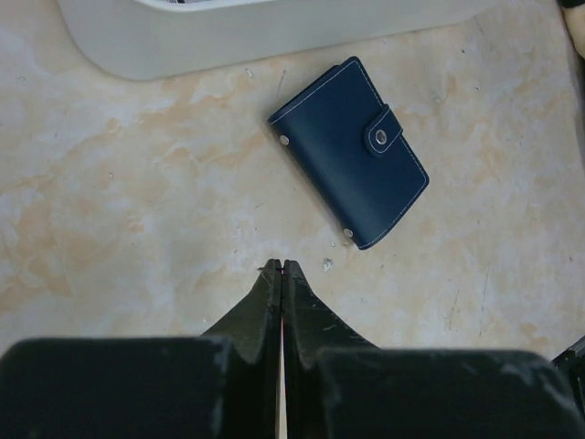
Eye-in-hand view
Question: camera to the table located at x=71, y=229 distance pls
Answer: 0.18 m

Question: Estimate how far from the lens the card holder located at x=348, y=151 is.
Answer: 0.25 m

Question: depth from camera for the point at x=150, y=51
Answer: 0.21 m

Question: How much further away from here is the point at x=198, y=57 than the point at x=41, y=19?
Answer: 0.04 m

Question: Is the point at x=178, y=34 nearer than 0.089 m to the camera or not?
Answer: no

